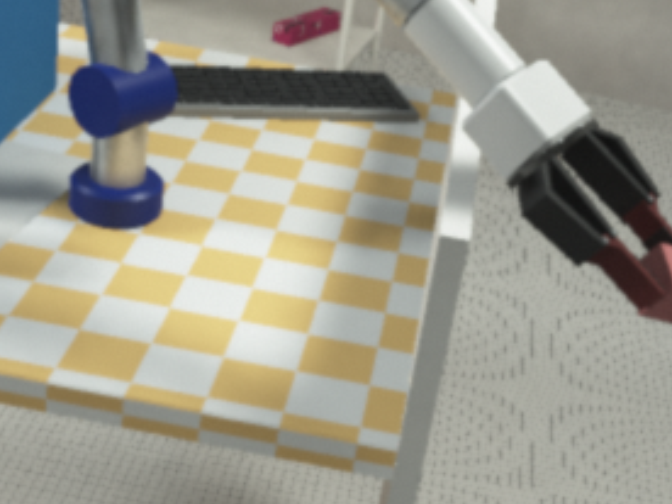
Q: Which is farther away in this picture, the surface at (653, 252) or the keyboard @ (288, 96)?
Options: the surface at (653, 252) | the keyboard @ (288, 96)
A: the keyboard @ (288, 96)
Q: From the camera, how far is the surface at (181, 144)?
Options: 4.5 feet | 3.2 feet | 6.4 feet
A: 4.5 feet
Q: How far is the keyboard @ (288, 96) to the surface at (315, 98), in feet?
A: 0.1 feet
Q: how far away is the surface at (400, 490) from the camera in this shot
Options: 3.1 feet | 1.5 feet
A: 3.1 feet
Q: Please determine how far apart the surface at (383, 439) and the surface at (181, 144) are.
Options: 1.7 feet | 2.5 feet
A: 1.7 feet
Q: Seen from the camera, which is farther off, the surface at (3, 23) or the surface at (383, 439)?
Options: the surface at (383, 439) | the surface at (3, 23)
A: the surface at (3, 23)
